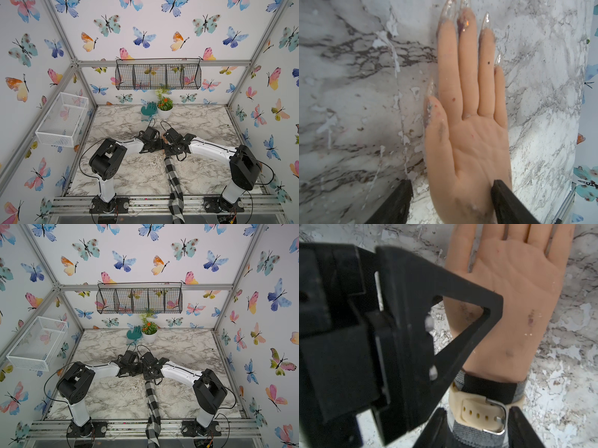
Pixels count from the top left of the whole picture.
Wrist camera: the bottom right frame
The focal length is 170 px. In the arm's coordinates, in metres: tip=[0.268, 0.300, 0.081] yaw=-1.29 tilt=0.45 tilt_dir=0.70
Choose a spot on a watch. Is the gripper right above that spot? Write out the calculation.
Watch: pixel (465, 409)
Going straight down, the gripper lands at: (488, 372)
Gap right in the picture ≈ -0.010 m
Gap up in the picture ≈ -0.006 m
Picture right, in the arm's axes = (cos(yaw), sin(yaw)) = (cos(-1.29), sin(-1.29)) = (0.277, -0.961)
Picture up, in the arm's axes = (-sin(yaw), cos(yaw)) = (0.961, 0.277)
Move = gap right × picture right + gap up × picture up = -0.010 × (0.277, -0.961) + (-0.006) × (0.961, 0.277) = (-0.009, 0.008) m
Target = tip + move = (0.268, 0.300) + (-0.009, 0.008) = (0.259, 0.308) m
Distance to move = √((-0.009)² + 0.008²) = 0.012 m
Lined up (within 0.02 m)? 0.012 < 0.02, so yes
